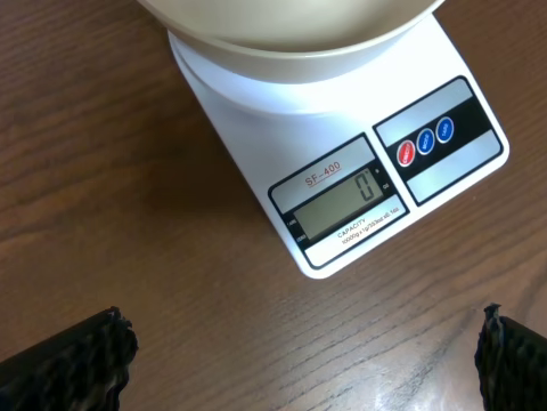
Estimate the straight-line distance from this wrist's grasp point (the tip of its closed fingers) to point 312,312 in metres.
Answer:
0.134

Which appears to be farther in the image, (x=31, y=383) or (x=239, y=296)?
(x=239, y=296)

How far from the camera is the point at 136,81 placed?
246 mm

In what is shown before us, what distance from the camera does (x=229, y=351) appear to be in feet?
0.736

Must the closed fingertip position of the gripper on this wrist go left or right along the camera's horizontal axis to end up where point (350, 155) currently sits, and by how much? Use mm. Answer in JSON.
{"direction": "right", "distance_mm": 37}

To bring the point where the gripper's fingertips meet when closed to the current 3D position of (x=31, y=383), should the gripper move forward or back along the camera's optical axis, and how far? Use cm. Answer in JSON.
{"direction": "back", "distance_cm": 2.6}

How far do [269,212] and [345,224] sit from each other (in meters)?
0.045

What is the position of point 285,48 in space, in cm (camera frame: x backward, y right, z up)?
(-20.2, 0.7, 8.5)

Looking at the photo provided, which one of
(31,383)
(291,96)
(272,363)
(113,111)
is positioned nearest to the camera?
(31,383)

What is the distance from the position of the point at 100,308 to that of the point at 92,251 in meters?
0.034

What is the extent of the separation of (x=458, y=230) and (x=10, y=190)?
28.0 centimetres

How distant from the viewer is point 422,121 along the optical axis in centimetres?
21.4

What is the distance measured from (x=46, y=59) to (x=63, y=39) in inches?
0.68

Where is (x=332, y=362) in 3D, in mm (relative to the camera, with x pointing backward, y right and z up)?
(-221, 36, -95)

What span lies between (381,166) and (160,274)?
148mm

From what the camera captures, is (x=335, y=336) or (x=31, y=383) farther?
(x=335, y=336)

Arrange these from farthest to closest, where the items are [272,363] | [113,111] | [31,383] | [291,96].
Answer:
[113,111] > [272,363] > [291,96] > [31,383]

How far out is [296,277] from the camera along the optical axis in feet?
0.746

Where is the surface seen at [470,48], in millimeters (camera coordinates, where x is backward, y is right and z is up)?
(-239, 134, 107)

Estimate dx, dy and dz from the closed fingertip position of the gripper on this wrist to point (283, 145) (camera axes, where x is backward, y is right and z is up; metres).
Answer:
(-0.118, -0.002, 0.068)

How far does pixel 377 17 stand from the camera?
0.657 ft

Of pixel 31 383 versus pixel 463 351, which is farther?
pixel 463 351

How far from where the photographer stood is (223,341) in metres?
0.225

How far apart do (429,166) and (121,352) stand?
7.28 inches

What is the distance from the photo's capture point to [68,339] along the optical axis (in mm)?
80

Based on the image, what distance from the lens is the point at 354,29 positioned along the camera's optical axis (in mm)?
201

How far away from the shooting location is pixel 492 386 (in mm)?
89
